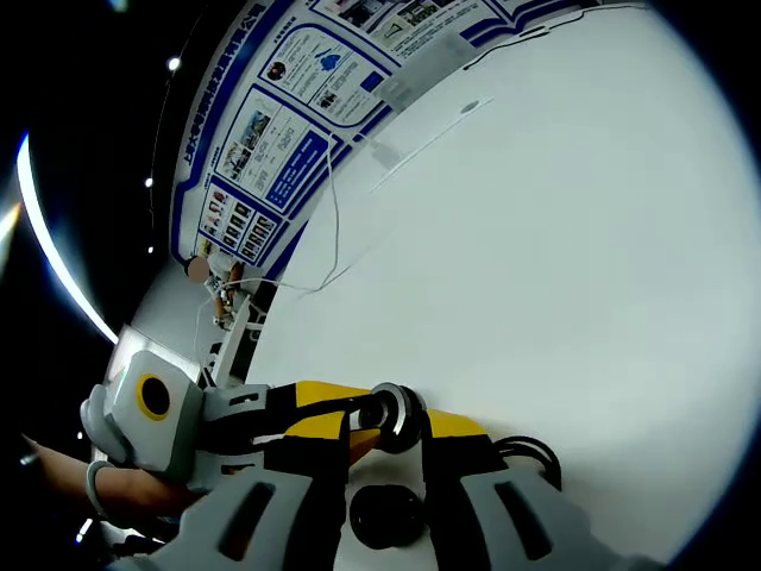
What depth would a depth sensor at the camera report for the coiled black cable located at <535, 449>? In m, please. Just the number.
0.08
